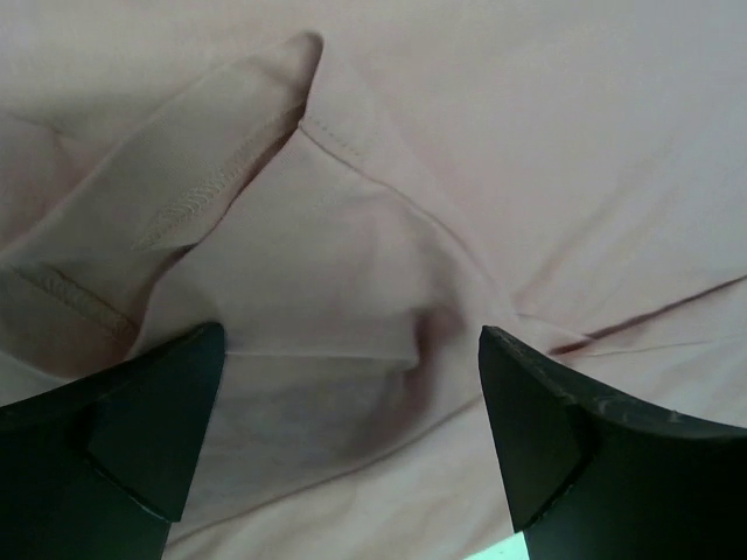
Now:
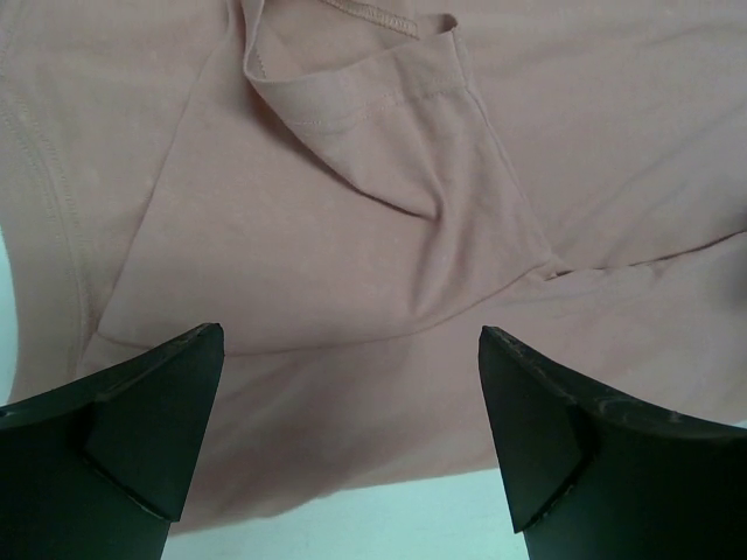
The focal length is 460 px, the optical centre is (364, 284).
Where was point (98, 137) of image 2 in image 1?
out of view
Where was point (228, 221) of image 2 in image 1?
hidden
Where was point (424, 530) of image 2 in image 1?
out of view
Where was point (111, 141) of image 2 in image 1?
out of view
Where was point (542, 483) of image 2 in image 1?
on the gripper
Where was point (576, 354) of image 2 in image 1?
hidden
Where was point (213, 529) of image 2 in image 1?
out of view
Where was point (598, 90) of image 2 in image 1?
[604, 67]
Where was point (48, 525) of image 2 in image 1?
on the gripper
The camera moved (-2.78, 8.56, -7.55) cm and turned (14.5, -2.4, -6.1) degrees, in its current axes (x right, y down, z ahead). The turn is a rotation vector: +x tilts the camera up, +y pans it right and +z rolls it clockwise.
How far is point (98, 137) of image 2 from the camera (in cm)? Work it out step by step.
Same point in image 1: out of view, so can't triangulate
Estimated depth ≈ 18.8 cm
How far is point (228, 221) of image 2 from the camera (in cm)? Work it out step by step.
Same point in image 1: hidden, so can't triangulate
Estimated depth ≈ 20.8 cm
